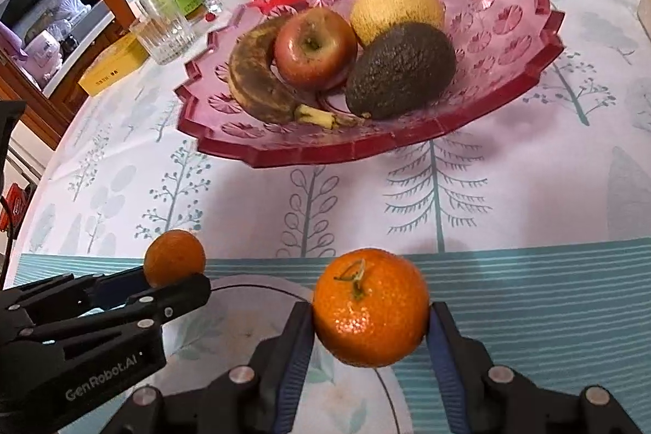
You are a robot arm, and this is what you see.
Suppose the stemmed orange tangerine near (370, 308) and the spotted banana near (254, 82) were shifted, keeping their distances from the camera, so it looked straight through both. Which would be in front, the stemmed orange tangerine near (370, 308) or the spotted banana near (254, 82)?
The stemmed orange tangerine.
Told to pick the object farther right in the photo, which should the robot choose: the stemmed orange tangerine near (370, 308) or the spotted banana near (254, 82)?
The stemmed orange tangerine.
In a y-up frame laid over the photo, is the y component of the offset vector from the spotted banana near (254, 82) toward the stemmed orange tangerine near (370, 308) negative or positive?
Negative.
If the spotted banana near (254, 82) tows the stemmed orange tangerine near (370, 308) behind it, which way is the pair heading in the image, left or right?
Left.
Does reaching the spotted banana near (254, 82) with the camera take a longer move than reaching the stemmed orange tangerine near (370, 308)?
Yes.
